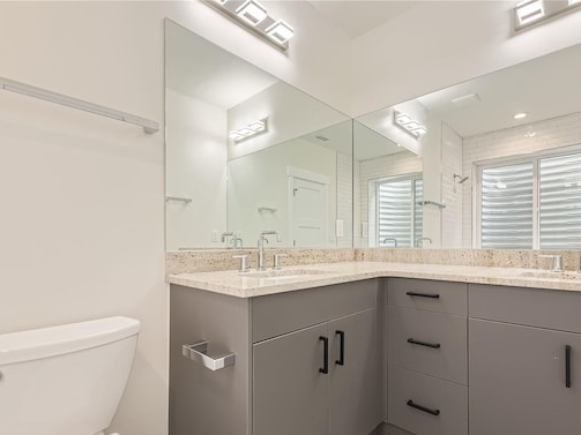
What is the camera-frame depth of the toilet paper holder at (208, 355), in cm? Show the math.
Edge pixels: (183, 344), (231, 365)
Actual span across the view ≈ 18.2 cm
Apparent span = √((231 - 183)² + (365 - 344)²) = 52 px
Focal length ≈ 320 px
Depth = focal length · actual span / apparent span = 320 · 18.2 / 52 = 112.0 cm
